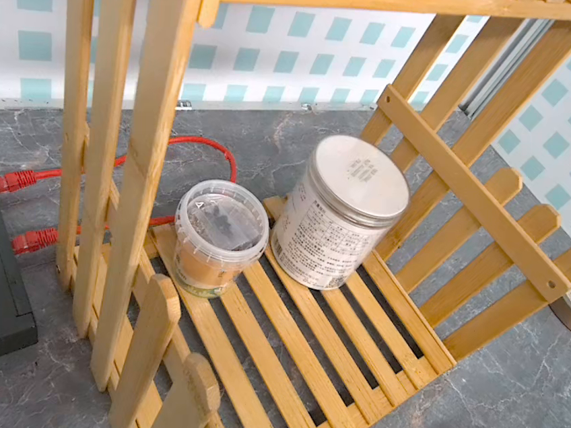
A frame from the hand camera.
the white-lidded canister @ [345, 204]_width = 3.1 in
camera depth of the white-lidded canister @ [345, 204] = 13.1 in
